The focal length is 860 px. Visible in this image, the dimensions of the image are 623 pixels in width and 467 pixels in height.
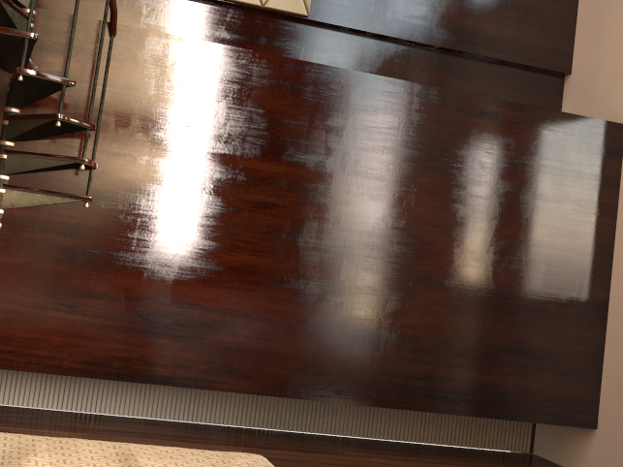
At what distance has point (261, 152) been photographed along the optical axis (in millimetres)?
4511

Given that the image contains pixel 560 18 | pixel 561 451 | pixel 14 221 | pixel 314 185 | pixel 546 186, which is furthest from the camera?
pixel 560 18

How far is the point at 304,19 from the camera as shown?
524cm

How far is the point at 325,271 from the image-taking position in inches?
182

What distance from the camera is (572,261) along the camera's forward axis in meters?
5.11

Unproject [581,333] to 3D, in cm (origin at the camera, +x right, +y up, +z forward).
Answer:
(154, -57, 513)

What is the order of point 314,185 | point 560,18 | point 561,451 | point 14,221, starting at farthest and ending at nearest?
point 560,18
point 561,451
point 314,185
point 14,221

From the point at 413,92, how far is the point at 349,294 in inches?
46.1

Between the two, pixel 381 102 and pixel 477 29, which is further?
pixel 477 29

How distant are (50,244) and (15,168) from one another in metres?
0.41

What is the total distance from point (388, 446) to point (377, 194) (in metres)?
1.53

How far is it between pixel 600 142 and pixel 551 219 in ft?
1.84

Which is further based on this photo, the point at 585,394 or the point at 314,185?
the point at 585,394

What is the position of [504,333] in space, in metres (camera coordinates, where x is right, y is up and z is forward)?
(1.07, -0.56, 4.96)

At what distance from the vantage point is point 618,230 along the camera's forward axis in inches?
204

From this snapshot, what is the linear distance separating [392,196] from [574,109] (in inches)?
67.4

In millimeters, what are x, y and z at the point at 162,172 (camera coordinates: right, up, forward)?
(-763, 309, 4341)

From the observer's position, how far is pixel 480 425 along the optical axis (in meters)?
5.57

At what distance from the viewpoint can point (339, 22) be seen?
17.3ft

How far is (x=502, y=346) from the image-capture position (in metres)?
4.96

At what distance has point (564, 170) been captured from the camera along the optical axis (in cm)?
510

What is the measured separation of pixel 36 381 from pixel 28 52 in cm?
186

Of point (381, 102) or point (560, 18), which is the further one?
point (560, 18)
